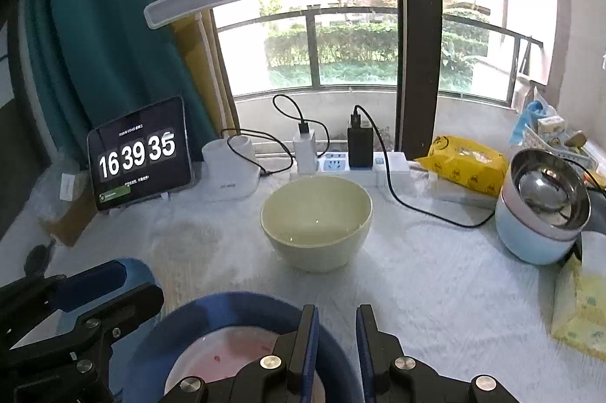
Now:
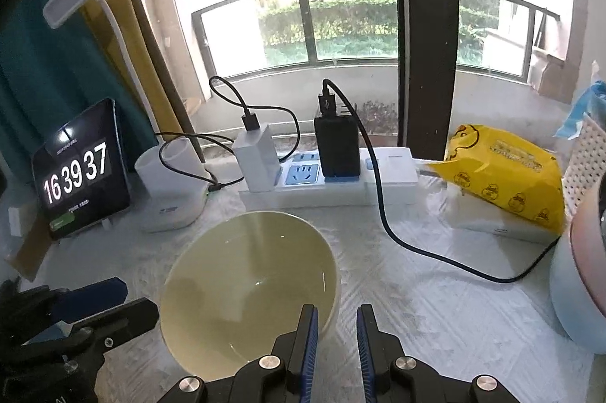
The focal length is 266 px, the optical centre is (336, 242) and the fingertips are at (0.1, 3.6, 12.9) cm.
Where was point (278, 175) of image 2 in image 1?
[317, 165]
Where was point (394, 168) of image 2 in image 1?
[395, 163]
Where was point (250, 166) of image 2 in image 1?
[302, 156]
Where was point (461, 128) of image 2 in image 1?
[437, 138]
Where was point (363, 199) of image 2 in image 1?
[375, 182]
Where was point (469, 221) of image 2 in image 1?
[443, 193]
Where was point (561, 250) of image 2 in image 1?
[498, 204]
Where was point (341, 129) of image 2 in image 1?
[364, 136]
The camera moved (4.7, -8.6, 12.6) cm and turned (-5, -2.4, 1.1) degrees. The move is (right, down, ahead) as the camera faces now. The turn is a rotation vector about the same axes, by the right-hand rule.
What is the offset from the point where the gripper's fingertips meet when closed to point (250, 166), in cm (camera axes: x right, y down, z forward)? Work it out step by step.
Match in image 1: (302, 156)
Lens distortion: too large to triangulate
Depth ≈ 24.2 cm
Right of the camera ≈ -8.3 cm
Down from the camera ≈ -7.4 cm
From the fingertips = (right, down, depth) − fingertips = (-8.3, -7.4, 24.2) − (0.1, 3.6, 12.9) = (-8.4, -11.0, 11.3) cm
If I closed now, would that point be between the fingertips? no
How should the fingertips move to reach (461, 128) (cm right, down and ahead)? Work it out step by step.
Match in image 1: (437, 138)
Lens distortion: too large to triangulate
Depth ≈ 23.5 cm
Right of the camera ≈ 12.9 cm
Down from the camera ≈ -11.8 cm
From the fingertips = (right, down, depth) − fingertips = (12.9, -11.8, 23.5) − (0.1, 3.6, 12.9) = (12.8, -15.4, 10.6) cm
If I closed now, would that point be between the fingertips? no
